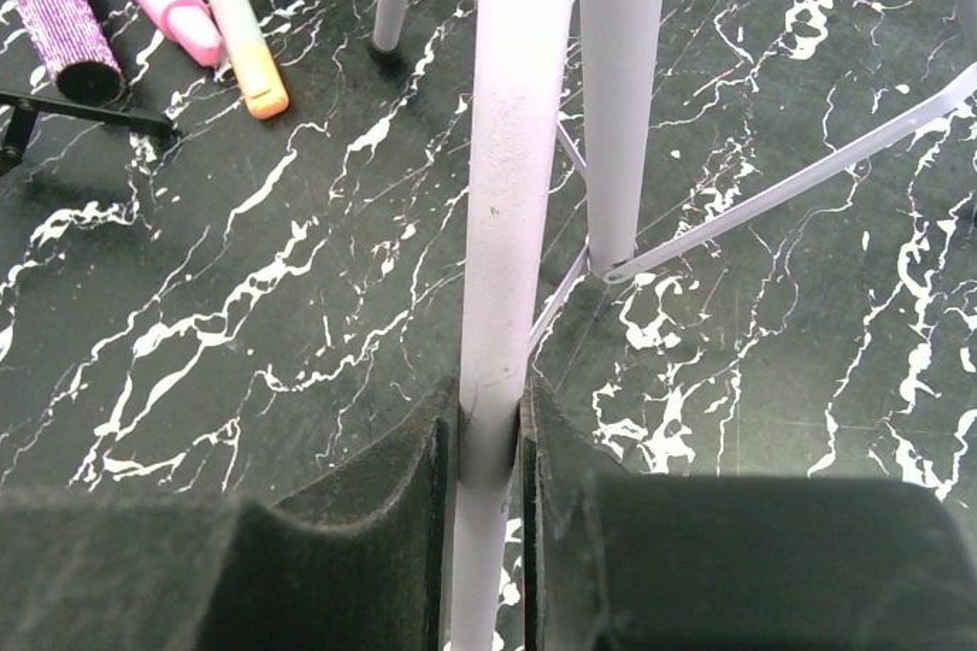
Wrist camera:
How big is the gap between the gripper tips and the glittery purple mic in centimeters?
41.2 cm.
